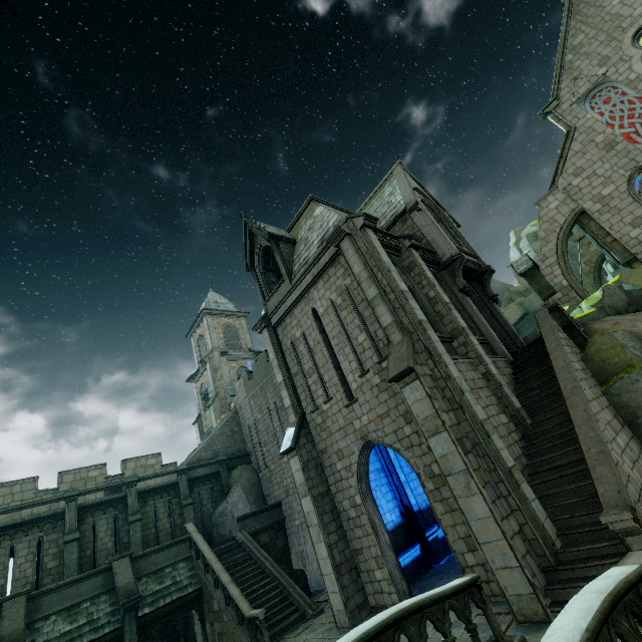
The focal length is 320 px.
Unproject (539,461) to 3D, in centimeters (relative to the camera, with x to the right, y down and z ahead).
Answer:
(650, 420, 957)

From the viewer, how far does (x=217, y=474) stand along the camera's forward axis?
22391mm

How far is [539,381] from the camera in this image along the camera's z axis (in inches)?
486

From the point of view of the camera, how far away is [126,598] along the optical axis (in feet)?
43.0

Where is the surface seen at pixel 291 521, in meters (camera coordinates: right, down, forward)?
(-1.80, 12.20, 19.56)

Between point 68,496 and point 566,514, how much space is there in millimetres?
21795

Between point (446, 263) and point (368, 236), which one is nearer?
point (368, 236)

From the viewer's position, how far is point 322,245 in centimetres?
1434

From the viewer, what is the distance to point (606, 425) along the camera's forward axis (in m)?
8.91

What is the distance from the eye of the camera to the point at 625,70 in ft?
62.0

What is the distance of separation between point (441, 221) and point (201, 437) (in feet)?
94.9

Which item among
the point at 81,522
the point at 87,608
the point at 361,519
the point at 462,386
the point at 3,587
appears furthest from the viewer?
the point at 81,522

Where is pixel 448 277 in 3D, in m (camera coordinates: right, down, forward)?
(6.76, -2.31, 16.97)

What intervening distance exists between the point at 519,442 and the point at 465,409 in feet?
10.2

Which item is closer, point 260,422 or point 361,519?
point 361,519

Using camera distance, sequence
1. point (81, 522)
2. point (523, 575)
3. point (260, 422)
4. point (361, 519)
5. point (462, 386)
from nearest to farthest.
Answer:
point (523, 575) < point (462, 386) < point (361, 519) < point (81, 522) < point (260, 422)

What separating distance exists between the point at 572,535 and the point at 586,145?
75.2 ft

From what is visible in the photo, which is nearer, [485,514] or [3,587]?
[485,514]

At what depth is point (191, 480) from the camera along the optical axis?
21.2 metres

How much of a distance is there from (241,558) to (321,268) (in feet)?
50.2

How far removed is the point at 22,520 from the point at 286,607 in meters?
13.6

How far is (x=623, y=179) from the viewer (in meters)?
18.7

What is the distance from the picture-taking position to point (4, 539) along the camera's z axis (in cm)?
1527
